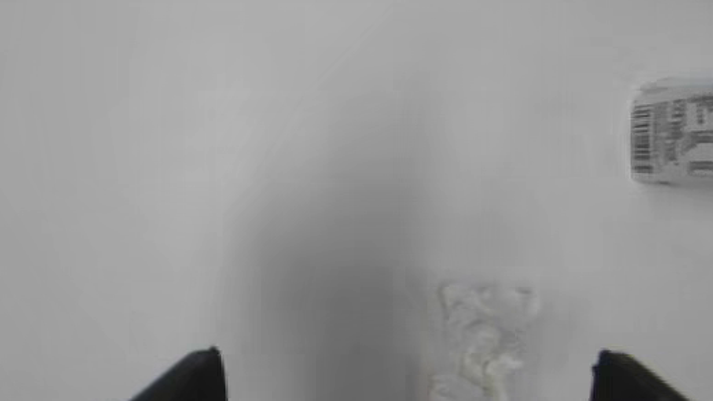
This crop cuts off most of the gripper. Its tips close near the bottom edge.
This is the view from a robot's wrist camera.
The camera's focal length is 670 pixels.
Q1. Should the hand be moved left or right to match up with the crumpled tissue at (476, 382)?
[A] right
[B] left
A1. A

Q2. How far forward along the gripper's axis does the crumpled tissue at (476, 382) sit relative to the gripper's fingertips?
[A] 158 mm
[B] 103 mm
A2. A

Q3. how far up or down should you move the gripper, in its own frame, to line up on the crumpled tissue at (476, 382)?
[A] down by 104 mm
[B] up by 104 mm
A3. A

